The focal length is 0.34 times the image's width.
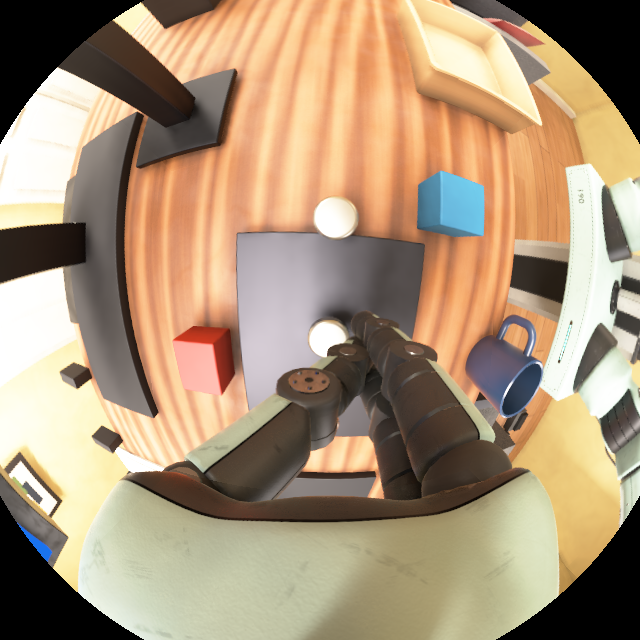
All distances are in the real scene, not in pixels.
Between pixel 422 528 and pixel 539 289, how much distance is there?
0.949 metres

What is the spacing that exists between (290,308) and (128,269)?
0.228 metres

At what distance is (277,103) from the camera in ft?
0.496

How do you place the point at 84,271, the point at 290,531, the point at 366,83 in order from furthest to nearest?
1. the point at 84,271
2. the point at 366,83
3. the point at 290,531

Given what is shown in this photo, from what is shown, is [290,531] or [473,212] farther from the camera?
[473,212]

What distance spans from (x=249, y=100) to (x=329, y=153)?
12.1cm

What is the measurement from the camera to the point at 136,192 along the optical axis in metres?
0.174

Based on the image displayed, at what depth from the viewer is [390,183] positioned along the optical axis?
18.2 centimetres

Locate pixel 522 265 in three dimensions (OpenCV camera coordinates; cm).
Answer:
(81.4, -21.9, 59.9)

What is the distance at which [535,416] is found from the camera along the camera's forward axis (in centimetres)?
150.5

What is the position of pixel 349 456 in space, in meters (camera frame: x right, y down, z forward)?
(0.045, 0.210, 0.291)

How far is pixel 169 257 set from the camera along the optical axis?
20.2 centimetres

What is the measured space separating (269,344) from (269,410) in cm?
15.2

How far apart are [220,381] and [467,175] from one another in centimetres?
35.2

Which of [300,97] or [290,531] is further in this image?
[300,97]

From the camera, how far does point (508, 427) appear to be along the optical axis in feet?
4.605

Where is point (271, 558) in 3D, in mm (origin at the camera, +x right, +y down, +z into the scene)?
(-6, 28, 14)

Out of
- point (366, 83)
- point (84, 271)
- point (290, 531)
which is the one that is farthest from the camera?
point (84, 271)

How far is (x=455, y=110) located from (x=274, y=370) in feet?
1.269

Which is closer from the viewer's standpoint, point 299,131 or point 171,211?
point 299,131

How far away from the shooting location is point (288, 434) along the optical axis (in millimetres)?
62

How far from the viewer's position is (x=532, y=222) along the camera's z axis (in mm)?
927

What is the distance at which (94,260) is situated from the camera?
0.180 metres
